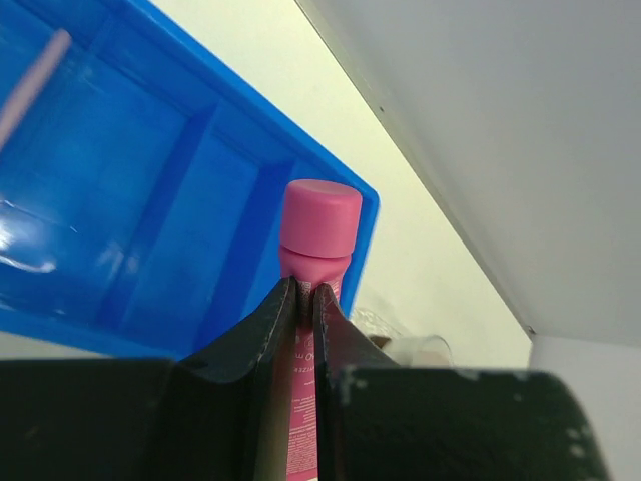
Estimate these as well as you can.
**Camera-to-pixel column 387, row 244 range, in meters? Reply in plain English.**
The distance from the camera to pixel column 387, row 244 is 0.527 m.

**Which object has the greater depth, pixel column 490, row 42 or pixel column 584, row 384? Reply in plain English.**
For pixel column 490, row 42 versus pixel column 584, row 384, the deeper object is pixel column 584, row 384.

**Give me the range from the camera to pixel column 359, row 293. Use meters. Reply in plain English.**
The z-distance from the camera to pixel column 359, row 293 is 0.486 m.

